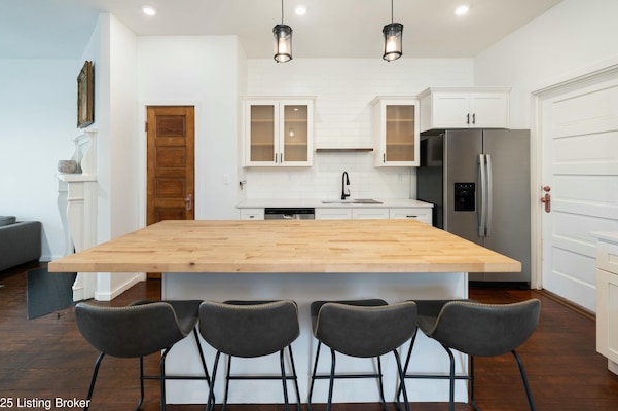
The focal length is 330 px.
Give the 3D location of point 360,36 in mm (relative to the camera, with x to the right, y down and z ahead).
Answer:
(608, -2000, 3887)

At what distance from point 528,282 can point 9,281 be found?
20.0ft

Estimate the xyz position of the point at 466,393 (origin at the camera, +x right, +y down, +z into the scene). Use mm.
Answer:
(875, 1043, 1849)

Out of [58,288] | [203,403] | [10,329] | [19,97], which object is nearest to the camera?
[203,403]

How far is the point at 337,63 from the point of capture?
457cm

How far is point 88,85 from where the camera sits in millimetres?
3480

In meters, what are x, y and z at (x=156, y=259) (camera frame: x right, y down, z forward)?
(-0.64, 0.23, 1.37)

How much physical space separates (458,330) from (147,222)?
3621 mm

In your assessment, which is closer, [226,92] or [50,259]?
[226,92]

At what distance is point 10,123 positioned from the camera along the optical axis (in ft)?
15.4

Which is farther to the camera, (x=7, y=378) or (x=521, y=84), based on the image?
(x=521, y=84)

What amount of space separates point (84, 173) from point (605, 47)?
4.91 metres

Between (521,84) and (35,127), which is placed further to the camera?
(35,127)

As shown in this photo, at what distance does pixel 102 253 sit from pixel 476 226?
3.58 meters

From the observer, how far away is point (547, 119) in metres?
3.57

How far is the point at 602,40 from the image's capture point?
281 centimetres

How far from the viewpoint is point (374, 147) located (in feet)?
14.7

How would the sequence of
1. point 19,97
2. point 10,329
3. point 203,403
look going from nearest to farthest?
point 203,403
point 10,329
point 19,97

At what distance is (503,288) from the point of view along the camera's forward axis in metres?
3.76

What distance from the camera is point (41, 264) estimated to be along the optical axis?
4.68m

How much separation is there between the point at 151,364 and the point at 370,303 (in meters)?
1.60

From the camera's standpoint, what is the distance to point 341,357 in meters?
1.77

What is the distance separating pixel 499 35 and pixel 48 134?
6172 millimetres
